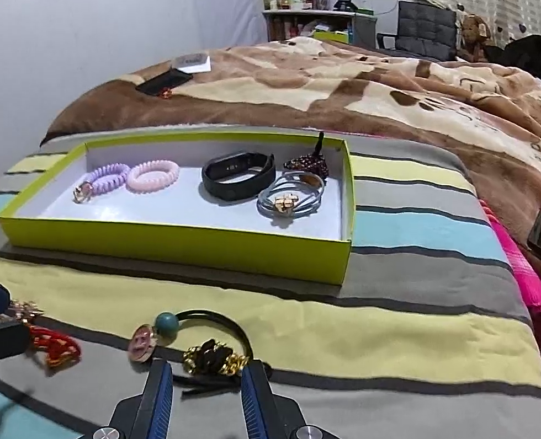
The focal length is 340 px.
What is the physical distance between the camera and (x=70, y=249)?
22.2cm

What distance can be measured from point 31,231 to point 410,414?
28.1cm

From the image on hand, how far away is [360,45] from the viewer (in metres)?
2.073

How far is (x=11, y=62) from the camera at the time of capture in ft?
3.466

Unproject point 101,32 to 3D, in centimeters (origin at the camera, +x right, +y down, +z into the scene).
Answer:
(-76.7, -99.2, 137.2)

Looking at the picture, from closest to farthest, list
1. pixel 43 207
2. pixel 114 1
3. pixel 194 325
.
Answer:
1. pixel 194 325
2. pixel 43 207
3. pixel 114 1

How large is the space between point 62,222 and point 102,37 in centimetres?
165.1

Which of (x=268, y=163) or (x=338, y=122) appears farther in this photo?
(x=338, y=122)

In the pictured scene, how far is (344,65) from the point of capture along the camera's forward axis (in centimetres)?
102.5

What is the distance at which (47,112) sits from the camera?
4.244 ft

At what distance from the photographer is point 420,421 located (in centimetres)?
12.5

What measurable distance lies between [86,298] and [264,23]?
2673 mm

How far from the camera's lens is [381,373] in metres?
0.147

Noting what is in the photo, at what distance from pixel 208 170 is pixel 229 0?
2254 mm

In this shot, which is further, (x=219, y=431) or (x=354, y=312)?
(x=354, y=312)

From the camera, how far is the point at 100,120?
2.385 ft

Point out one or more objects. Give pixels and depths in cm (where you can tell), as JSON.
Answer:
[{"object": "pink button", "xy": [143, 344], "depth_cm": 15.0}, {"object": "lime green tray", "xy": [185, 244], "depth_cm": 20.0}, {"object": "red beaded bracelet", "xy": [55, 346]}]

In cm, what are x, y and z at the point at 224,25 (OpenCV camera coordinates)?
(-23.4, -133.9, 203.4)
